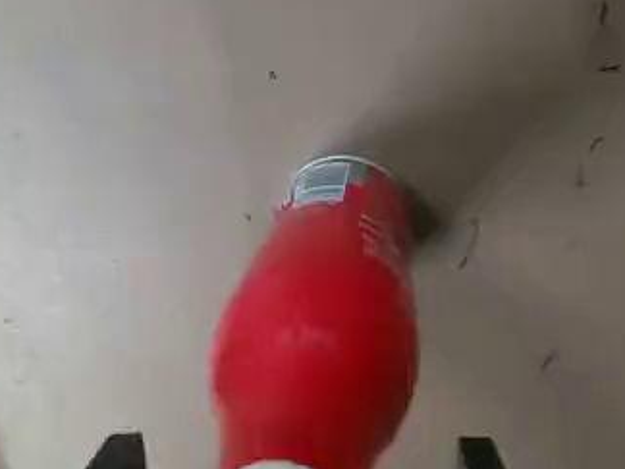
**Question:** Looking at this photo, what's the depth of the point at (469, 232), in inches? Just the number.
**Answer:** 11.1

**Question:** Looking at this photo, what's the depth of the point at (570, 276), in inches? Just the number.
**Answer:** 11.2

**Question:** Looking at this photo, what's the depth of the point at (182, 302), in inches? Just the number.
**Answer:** 12.1

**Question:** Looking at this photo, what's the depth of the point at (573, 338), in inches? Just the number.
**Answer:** 11.5

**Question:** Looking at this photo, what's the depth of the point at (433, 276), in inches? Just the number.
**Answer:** 11.4

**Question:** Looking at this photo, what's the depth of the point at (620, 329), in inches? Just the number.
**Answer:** 11.4

